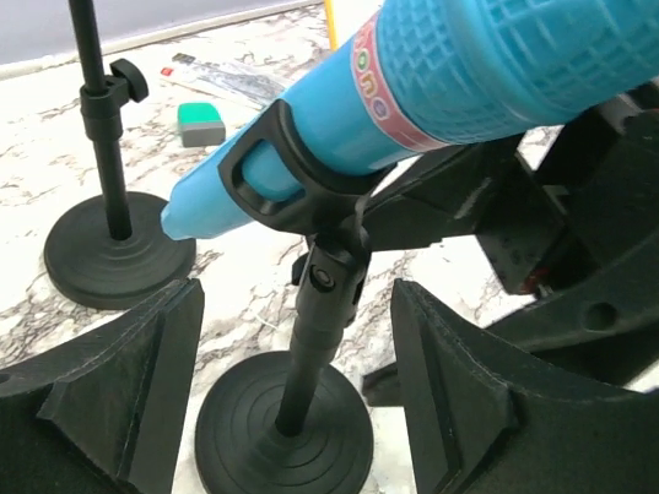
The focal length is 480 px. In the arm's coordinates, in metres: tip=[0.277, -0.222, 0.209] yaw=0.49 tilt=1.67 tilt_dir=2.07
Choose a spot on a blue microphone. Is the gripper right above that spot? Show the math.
Blue microphone: at (512, 30)
Where the gripper would land: (253, 484)
Offset right in the picture ≈ 0.023 m
Offset up in the picture ≈ -0.014 m, ignoring height (the point only appears above the landing spot because of the viewpoint)
Picture right, in the arm's axes = (cos(yaw), sin(yaw)) = (cos(0.49), sin(0.49)) = (0.882, 0.471)
Picture up, in the arm's axes = (-sin(yaw), cos(yaw)) = (-0.471, 0.882)
Move = offset right × picture right + offset up × picture up = 0.023 × (0.882, 0.471) + (-0.014) × (-0.471, 0.882) = (0.027, -0.002) m
Target = tip + move = (0.277, -0.222) + (0.027, -0.002) = (0.304, -0.224) m
Length of the move = √(0.027² + (-0.002)²) = 0.027 m
Lined up (within 0.02 m)? 0.027 ≥ 0.02, so no
